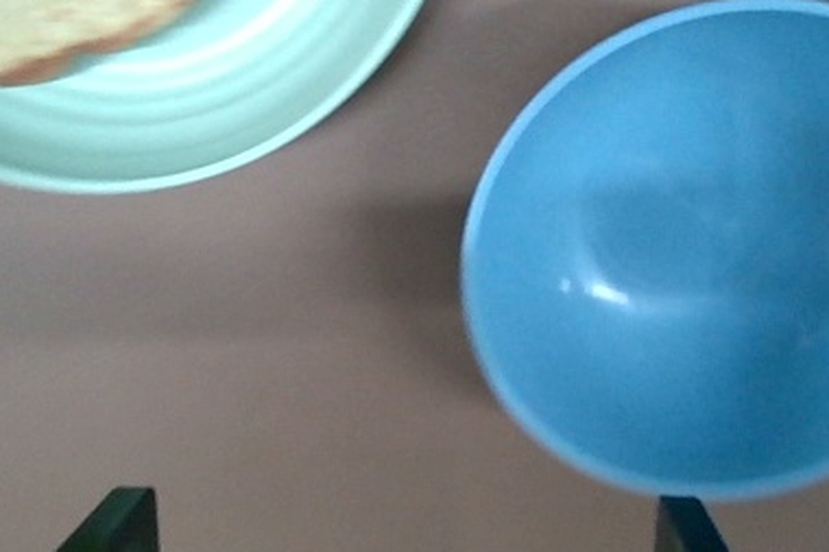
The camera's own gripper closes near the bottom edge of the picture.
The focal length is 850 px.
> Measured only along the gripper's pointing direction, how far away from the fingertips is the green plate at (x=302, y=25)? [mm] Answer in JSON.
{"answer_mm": 82}
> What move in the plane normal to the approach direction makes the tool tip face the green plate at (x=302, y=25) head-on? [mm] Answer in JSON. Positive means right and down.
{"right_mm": -34, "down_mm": -110}
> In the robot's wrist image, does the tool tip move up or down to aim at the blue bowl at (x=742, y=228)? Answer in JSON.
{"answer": "up"}
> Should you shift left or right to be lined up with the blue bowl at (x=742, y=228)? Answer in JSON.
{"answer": "right"}
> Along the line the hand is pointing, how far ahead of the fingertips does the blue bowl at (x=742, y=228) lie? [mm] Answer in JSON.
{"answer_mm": 96}
